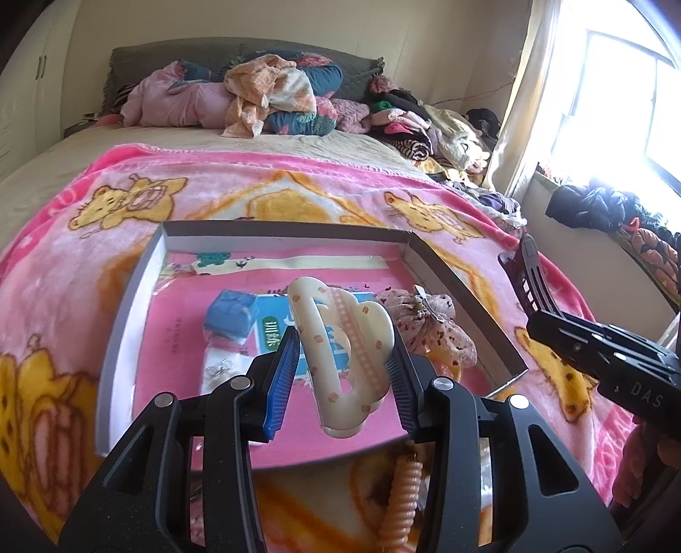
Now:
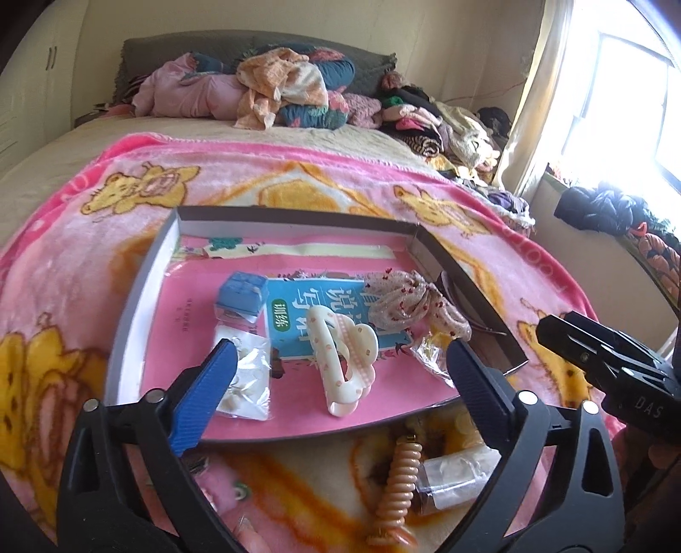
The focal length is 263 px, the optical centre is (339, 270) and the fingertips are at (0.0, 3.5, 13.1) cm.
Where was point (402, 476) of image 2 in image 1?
[403, 496]
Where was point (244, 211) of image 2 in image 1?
[231, 224]
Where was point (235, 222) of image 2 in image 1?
[222, 237]
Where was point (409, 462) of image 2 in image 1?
[410, 481]
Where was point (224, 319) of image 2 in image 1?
[213, 341]
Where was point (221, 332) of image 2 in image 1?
[211, 354]
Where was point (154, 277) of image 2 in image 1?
[142, 296]
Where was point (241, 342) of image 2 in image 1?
[232, 364]
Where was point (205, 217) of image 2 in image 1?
[192, 232]
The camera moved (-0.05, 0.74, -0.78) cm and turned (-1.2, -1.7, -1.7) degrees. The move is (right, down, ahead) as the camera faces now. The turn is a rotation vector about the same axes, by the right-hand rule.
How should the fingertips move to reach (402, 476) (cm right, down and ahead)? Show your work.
Same point in image 1: (403, 496)
Lens distortion: too large to triangulate
Depth ≈ 11.3 cm
Right of the camera ≈ 3.6 cm
Down from the camera ≈ 11.8 cm
Offset = (right, down, depth) - fingertips = (3.6, 11.8, 11.3) - (0.0, 3.5, 13.1) = (3.6, 8.3, -1.8) cm
Would the fingertips close on that exact spot? no
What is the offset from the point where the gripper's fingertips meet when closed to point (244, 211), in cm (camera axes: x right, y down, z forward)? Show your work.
Same point in image 1: (231, 224)
Lens distortion: small
Without the rotation = (231, 224) rotated by (1.2, 1.7, 1.7) degrees = (241, 216)
Parallax in y = 216 - 211 = 5 px, too small to triangulate
Depth ≈ 26.3 cm
Right of the camera ≈ -10.1 cm
Down from the camera ≈ -6.3 cm
Offset = (right, down, depth) - fingertips = (-10.1, -6.3, 26.3) - (0.0, 3.5, 13.1) = (-10.1, -9.8, 13.2) cm
Would the fingertips close on that exact spot? no
